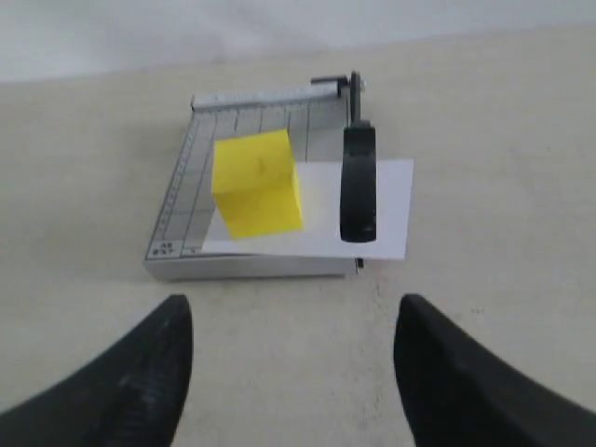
does the tool need to go right to center on the paper @ (318, 241)
Answer in JSON.
=> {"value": true}
